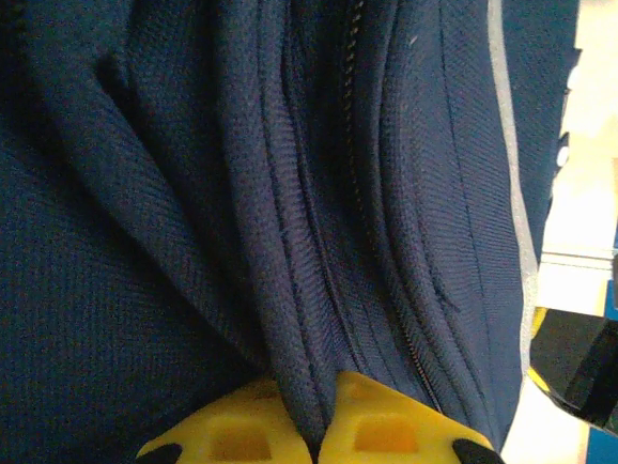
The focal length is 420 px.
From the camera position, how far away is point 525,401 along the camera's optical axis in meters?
0.69

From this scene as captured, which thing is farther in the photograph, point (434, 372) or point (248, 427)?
point (434, 372)

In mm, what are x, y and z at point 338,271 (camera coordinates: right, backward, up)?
(6, -87, -8)

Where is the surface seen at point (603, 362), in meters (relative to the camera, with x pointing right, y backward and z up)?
(0.182, -0.255, -0.081)

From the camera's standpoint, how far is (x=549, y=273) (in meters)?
0.77

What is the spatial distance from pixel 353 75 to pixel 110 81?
0.04 metres

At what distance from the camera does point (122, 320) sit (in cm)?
8.5

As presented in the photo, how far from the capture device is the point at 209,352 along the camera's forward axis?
0.293ft

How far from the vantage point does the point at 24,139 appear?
76 mm

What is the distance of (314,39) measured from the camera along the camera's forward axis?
7.7 cm

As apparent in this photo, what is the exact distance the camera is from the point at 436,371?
9.8 cm

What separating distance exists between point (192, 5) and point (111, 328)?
0.06 metres

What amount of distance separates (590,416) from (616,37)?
35.7cm

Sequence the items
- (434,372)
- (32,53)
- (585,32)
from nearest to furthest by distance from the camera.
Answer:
(32,53) → (434,372) → (585,32)

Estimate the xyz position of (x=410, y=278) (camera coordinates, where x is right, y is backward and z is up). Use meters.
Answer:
(0.021, -0.087, -0.010)

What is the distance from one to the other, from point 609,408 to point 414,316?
0.23m

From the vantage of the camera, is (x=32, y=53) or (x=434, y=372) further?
(x=434, y=372)

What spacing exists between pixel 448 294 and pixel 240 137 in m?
0.06

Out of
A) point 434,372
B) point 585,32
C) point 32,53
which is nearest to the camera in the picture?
point 32,53

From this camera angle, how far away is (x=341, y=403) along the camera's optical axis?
0.07 metres

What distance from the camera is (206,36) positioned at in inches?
2.86

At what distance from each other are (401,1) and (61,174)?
0.231ft

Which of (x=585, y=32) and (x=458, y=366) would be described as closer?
(x=458, y=366)
